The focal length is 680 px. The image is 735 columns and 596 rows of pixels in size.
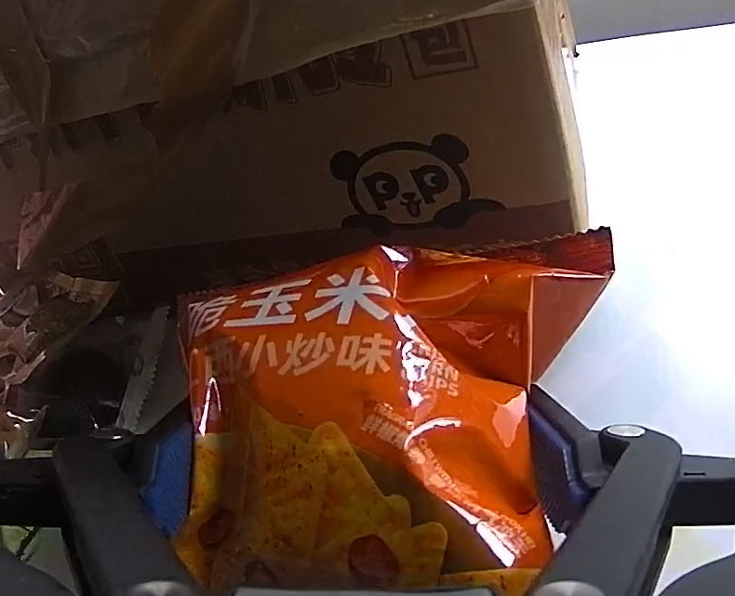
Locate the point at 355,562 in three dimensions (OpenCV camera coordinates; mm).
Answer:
(-2, 41, 102)

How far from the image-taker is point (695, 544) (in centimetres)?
14.0

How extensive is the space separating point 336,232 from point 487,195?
57 millimetres

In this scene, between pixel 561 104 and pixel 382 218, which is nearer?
pixel 561 104

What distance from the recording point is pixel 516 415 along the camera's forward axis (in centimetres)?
11.5

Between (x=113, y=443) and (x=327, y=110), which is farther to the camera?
(x=327, y=110)

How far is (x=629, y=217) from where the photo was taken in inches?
10.12

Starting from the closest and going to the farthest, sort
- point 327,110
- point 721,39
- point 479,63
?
point 479,63
point 327,110
point 721,39

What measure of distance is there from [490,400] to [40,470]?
0.234 ft

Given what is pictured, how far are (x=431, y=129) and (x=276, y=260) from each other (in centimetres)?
8.4

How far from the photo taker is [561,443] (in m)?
0.105

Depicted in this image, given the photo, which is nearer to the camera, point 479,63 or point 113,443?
point 113,443

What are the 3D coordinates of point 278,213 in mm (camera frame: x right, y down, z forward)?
(-32, -30, 246)

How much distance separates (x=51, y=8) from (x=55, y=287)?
12.0 cm

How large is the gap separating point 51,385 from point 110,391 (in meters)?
0.025

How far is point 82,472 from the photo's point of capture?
0.083 m

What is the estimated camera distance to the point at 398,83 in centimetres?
20.1

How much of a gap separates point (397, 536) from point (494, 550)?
0.015 metres

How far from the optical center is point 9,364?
25.2 centimetres

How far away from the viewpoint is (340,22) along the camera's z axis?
18.6cm

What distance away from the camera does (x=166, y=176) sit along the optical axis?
247 mm

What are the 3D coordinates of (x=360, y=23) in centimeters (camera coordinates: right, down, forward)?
(-0.2, -7.7, 18.5)

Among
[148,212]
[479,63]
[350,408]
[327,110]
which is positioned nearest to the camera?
[350,408]
